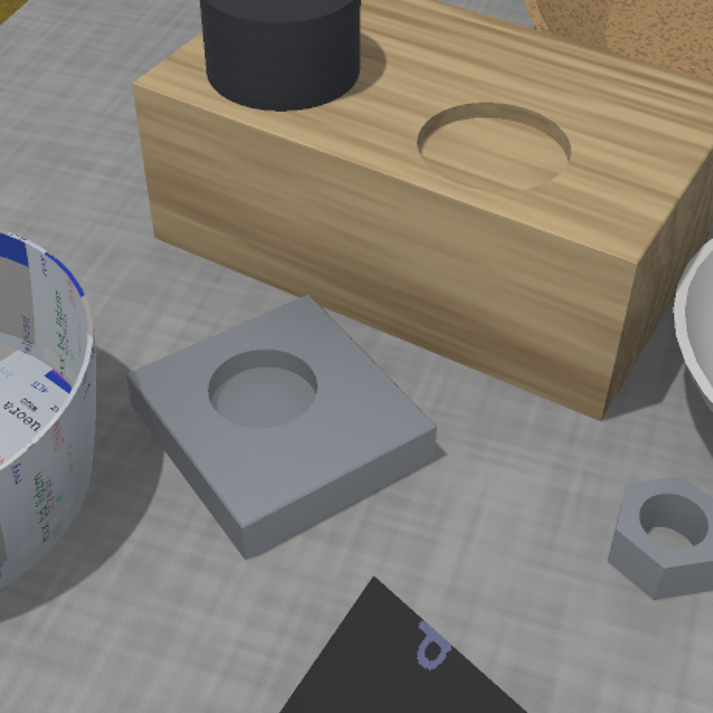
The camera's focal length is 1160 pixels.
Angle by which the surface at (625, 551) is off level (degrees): 90 degrees
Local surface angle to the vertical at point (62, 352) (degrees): 10 degrees
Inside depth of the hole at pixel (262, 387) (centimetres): 0.7 cm
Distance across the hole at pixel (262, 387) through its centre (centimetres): 2.9 cm
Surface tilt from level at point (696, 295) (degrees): 61 degrees
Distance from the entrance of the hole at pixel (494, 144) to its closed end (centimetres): 0.5 cm
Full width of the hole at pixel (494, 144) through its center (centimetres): 4.2 cm
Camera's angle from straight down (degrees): 45 degrees
